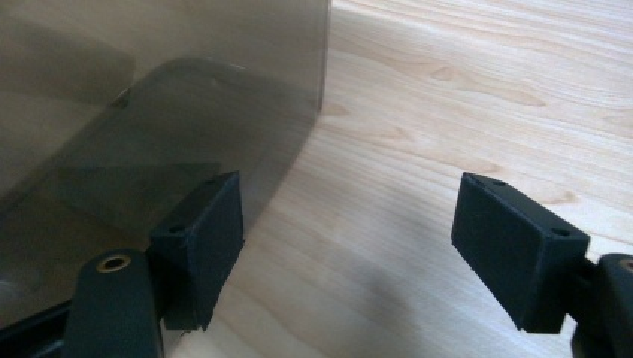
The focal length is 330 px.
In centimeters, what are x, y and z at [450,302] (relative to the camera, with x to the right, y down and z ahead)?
(5.2, 4.8, 12.6)

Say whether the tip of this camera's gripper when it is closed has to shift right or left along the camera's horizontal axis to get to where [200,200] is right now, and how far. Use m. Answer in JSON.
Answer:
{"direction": "left", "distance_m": 0.037}

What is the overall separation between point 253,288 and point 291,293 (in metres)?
0.02

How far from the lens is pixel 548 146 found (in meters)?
0.17

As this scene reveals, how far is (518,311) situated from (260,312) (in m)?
0.09

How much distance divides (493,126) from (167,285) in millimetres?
174

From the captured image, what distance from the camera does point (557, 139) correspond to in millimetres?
168

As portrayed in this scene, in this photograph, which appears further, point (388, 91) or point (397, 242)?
point (388, 91)

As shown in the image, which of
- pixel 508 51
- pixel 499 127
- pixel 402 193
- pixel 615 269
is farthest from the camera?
pixel 508 51

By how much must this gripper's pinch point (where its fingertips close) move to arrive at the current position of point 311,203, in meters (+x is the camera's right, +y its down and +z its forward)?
(-0.011, 0.005, 0.041)

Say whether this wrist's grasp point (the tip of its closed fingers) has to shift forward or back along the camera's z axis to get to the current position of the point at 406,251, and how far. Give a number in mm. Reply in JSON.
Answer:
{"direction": "forward", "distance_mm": 26}

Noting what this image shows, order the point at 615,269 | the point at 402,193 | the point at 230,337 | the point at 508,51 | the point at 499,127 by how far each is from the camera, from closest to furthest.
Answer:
the point at 615,269 < the point at 230,337 < the point at 402,193 < the point at 499,127 < the point at 508,51

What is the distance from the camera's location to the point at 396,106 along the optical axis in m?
0.19

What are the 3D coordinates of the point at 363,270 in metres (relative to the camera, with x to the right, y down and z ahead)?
(0.020, 0.038, 0.134)

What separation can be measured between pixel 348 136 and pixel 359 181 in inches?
1.17

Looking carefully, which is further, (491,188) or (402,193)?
(402,193)

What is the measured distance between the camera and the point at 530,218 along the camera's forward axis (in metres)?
0.07

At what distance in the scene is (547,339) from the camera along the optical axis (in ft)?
0.36

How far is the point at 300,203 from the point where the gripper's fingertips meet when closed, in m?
0.04

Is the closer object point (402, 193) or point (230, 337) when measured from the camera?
point (230, 337)

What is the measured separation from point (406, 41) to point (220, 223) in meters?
0.20

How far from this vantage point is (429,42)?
0.721ft

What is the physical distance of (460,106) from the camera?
7.26 inches

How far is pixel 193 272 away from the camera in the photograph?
67mm

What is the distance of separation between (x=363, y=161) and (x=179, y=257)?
115 mm

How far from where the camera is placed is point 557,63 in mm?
201

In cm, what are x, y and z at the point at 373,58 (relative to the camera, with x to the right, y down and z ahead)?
(3.8, -7.9, 21.2)
